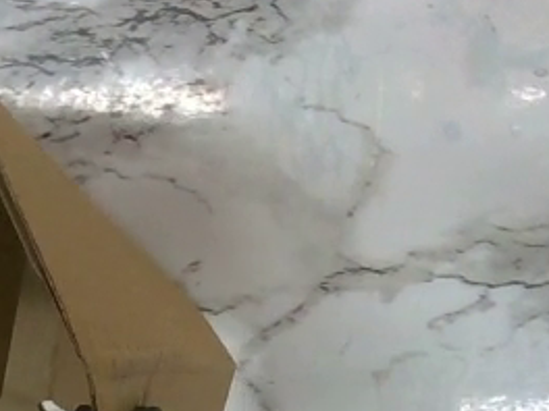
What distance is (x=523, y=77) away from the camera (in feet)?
0.652

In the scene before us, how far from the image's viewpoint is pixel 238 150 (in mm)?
204

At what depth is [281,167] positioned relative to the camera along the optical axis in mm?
204

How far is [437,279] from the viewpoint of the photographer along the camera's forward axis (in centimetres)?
20.2

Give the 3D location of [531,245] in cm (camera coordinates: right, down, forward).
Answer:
(5.9, 1.0, 20.0)

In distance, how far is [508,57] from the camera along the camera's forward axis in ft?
0.652

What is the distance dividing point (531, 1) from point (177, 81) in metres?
0.081

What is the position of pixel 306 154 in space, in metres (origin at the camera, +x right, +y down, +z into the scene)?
(0.007, -0.012, 0.203)

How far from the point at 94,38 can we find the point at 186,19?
0.023 meters

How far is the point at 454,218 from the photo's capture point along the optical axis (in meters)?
0.201

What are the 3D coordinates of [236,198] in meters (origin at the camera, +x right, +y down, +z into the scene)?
(-0.010, -0.002, 0.205)

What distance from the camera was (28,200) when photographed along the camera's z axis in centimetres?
12.9

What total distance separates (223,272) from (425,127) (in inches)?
2.30

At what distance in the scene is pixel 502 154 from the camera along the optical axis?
200 millimetres

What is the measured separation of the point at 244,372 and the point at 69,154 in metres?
0.071

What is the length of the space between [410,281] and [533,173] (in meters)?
0.036

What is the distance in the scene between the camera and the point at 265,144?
204mm

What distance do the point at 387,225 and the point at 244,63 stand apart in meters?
0.052
